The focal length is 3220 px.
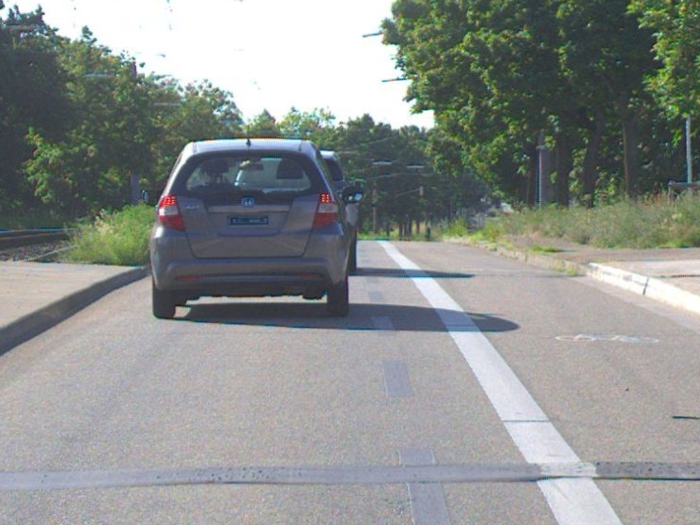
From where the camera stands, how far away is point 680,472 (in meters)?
14.4

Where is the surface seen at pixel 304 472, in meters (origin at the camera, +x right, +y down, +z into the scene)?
(-0.20, 0.92, 14.27)

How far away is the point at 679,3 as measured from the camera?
58.9 m

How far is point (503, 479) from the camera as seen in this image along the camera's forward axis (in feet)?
46.3

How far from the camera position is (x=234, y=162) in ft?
90.8

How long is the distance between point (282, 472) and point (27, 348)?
8670 millimetres

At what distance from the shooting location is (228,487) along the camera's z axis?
45.4 feet

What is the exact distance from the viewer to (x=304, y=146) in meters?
26.4

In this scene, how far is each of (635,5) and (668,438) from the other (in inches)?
2027

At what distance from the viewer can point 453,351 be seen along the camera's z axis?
22.4 metres

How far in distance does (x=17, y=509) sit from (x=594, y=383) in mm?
6847

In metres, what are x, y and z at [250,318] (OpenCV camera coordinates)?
(-0.82, 0.46, 26.57)

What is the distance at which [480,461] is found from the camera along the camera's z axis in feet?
48.9

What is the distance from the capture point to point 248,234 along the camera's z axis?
85.6ft

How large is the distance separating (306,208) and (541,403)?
8.02 meters

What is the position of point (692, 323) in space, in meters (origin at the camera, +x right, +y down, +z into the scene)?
(2.81, 0.50, 26.37)
